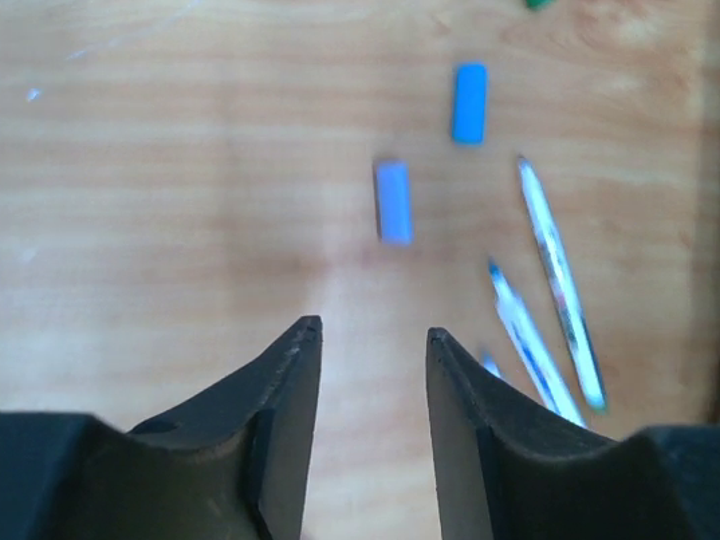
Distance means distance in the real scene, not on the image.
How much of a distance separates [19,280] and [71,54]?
0.251ft

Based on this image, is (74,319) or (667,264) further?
(667,264)

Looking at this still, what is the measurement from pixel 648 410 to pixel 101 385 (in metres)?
0.264

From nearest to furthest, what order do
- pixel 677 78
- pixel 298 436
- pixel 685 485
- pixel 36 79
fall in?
1. pixel 685 485
2. pixel 298 436
3. pixel 36 79
4. pixel 677 78

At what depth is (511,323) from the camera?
0.231m

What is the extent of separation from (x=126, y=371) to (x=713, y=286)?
0.293 m

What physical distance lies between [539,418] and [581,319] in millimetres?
175

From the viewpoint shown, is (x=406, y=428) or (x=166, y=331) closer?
(x=166, y=331)

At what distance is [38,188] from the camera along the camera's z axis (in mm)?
174

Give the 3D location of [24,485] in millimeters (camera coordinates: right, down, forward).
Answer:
(-21, 13, 33)

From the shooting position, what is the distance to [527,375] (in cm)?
24.6

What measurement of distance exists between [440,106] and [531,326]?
10.3cm

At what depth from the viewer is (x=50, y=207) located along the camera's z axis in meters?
0.175

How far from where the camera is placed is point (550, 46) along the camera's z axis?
227 mm

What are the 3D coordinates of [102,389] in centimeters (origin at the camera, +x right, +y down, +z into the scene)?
(-9.2, 4.3, 18.8)

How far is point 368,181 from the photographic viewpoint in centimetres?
20.9

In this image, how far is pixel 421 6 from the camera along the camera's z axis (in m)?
0.206

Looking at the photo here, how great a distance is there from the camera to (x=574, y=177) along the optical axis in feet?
0.788

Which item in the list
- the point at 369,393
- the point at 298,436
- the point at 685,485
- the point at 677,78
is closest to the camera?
the point at 685,485

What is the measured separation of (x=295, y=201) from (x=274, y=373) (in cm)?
10.9

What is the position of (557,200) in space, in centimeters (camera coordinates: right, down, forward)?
(9.1, -3.2, 23.9)

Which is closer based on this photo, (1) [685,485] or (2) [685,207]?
(1) [685,485]

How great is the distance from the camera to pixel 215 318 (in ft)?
0.647
